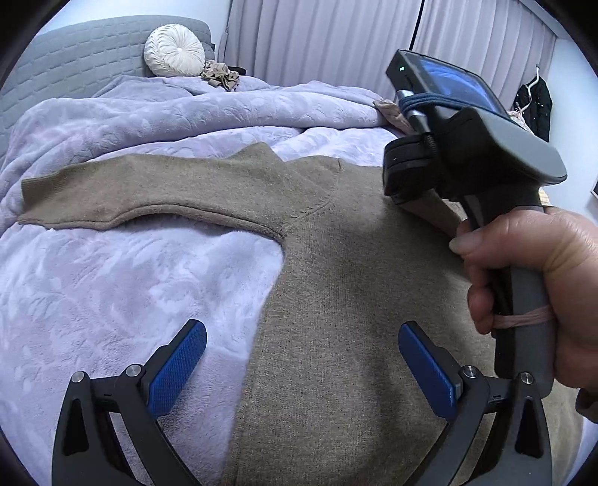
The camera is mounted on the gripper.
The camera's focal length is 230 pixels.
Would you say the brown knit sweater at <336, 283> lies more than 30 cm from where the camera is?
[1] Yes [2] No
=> [2]
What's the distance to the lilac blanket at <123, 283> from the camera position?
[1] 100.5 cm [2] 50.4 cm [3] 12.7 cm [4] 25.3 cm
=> [3]
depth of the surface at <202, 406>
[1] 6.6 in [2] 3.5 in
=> [2]
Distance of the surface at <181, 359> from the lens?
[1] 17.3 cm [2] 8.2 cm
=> [2]
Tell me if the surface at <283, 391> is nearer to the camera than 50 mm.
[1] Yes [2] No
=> [2]
